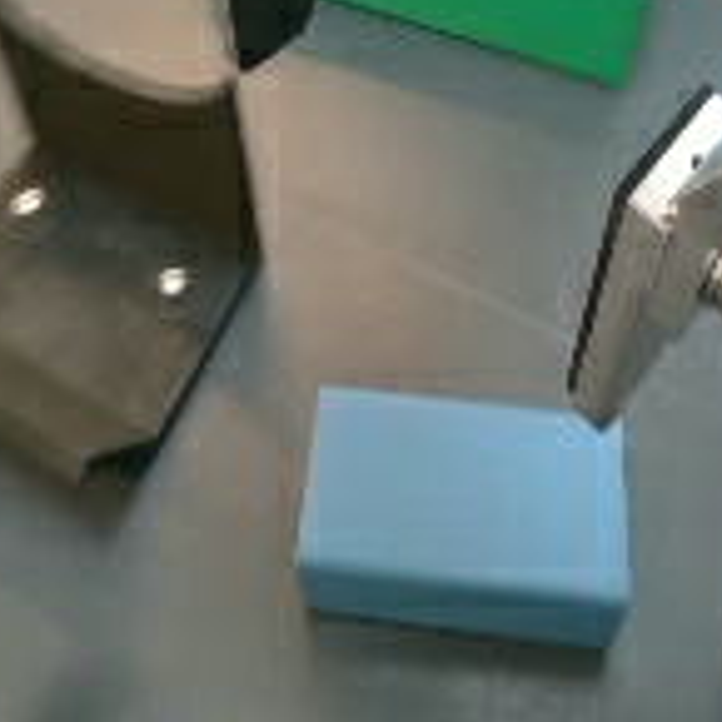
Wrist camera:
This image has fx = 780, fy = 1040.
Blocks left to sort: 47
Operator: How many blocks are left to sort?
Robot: 47 blocks.
Operator: Determine whether the fixture seen at [62, 266] is located at a distance greater than 140 mm from the camera. Reply YES or NO.
Robot: YES
Operator: Based on this photo, what's the distance between the spot at [704, 171] and the fixture seen at [62, 266]?
Robot: 275 mm
Operator: Hey, which is nearer the camera, the spot at [704, 171] or the spot at [22, 266]?
Robot: the spot at [704, 171]
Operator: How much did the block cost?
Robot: Can't tell from the photo.
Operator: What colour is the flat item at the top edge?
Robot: Green.
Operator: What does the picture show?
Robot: A blue block lies on a grey surface between metallic gripper parts, with a flat green item at the top edge.
